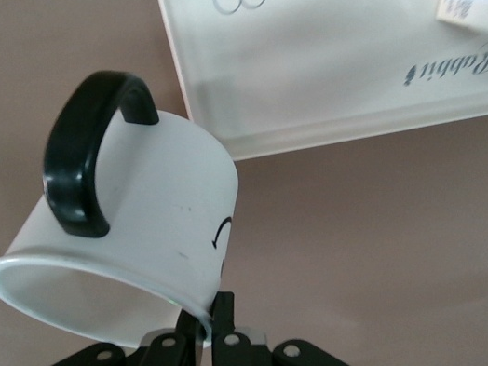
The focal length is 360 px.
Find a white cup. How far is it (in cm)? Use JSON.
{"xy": [119, 249], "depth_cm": 11.1}
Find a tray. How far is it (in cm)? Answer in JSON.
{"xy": [311, 47], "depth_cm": 29.0}
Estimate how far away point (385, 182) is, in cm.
36.3
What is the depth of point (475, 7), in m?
0.246
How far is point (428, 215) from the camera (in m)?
0.388
